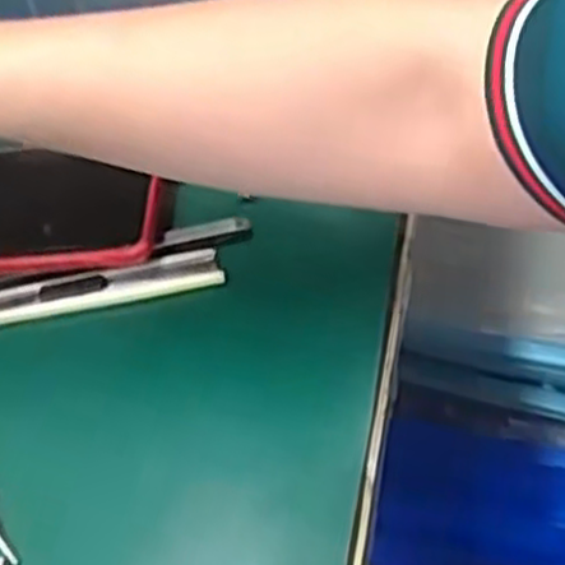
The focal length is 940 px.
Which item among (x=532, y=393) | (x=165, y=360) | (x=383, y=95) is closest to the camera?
(x=383, y=95)

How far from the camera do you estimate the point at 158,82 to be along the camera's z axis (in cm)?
33.3

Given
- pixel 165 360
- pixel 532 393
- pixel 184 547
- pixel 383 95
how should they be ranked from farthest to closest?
pixel 532 393
pixel 165 360
pixel 184 547
pixel 383 95

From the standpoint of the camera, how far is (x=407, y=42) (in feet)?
1.04

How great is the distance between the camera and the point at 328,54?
1.050ft

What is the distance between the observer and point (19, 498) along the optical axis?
0.38 meters

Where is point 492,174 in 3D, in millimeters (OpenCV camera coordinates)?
(71, -36, 313)

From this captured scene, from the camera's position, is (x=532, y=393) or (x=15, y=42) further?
(x=532, y=393)

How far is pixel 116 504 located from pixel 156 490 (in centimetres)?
1.5

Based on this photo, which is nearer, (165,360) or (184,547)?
(184,547)

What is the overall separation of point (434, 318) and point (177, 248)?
37.4 centimetres

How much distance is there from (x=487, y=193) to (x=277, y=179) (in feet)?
0.25

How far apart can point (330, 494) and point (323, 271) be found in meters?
0.10

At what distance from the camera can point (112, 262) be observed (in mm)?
426

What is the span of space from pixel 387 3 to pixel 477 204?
78 millimetres

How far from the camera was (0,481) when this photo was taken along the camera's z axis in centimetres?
38.5

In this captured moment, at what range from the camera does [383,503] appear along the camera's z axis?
3.174ft

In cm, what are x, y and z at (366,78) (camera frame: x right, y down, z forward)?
(2.9, -7.0, 31.9)

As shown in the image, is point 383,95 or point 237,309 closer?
point 383,95

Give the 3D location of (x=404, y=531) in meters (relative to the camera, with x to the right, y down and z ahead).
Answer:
(0.125, 0.248, 0.985)

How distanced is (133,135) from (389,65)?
98 millimetres

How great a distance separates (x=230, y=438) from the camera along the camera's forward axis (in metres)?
0.39

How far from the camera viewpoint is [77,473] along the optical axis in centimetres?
38.5
